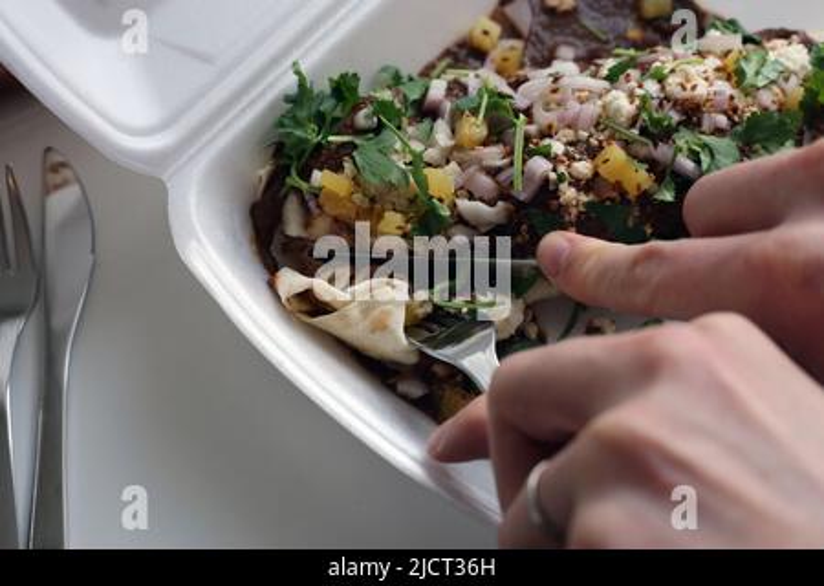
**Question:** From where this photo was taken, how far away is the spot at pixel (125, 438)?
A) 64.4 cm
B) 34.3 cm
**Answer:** A) 64.4 cm

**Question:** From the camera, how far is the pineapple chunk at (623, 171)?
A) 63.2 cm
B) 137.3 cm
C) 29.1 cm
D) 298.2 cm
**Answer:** A) 63.2 cm

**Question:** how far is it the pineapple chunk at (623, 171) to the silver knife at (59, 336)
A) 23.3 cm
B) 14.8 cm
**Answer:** A) 23.3 cm

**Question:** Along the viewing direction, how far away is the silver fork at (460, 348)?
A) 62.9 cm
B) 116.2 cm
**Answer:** A) 62.9 cm

